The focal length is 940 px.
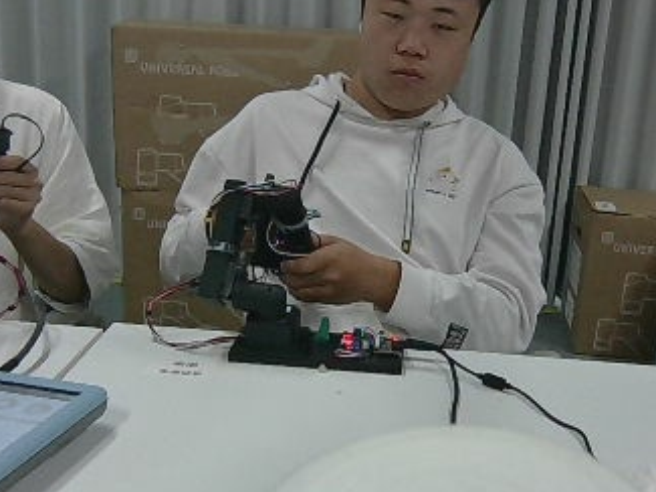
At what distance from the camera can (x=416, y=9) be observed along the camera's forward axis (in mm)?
1283

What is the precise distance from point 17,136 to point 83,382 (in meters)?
0.656

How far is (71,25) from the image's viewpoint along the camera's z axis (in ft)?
10.663

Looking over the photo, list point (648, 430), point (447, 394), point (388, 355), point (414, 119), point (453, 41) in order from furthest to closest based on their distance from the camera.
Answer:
point (414, 119), point (453, 41), point (388, 355), point (447, 394), point (648, 430)

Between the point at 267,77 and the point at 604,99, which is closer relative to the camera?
the point at 267,77

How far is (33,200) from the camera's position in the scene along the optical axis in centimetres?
121.5

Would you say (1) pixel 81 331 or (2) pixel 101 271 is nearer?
(1) pixel 81 331

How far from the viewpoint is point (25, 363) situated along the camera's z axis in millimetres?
1025

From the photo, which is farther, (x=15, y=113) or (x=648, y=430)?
(x=15, y=113)

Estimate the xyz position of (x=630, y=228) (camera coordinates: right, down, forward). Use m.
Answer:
(0.934, -0.053, 2.859)

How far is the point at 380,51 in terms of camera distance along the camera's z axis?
134.3 centimetres

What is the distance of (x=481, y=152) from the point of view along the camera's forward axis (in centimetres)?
143.3

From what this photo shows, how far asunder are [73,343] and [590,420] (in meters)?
0.581

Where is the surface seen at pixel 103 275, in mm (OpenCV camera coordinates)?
(-364, 48, 1549)

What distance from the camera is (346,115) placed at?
4.711ft

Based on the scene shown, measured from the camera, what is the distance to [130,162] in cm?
290.5

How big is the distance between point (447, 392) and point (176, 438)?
0.295 meters

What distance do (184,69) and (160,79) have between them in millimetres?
78

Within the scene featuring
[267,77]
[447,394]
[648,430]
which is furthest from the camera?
[267,77]

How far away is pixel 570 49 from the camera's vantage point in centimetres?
311.0

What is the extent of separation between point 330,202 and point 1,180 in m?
0.456

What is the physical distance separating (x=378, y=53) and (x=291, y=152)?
0.198 metres

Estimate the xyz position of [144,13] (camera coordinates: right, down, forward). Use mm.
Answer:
(-612, -779, 3218)
